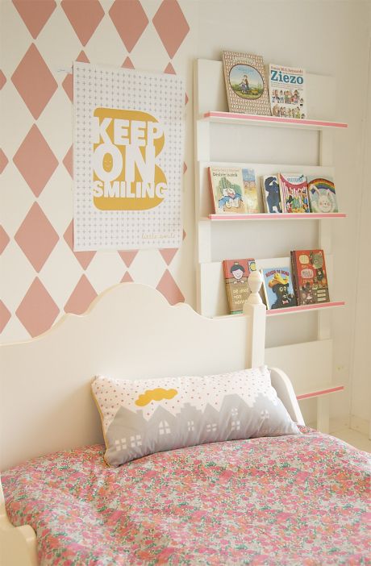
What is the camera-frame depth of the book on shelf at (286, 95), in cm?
287.9
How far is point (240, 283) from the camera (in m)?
2.789
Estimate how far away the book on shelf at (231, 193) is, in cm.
273.4
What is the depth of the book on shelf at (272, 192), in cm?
284.4
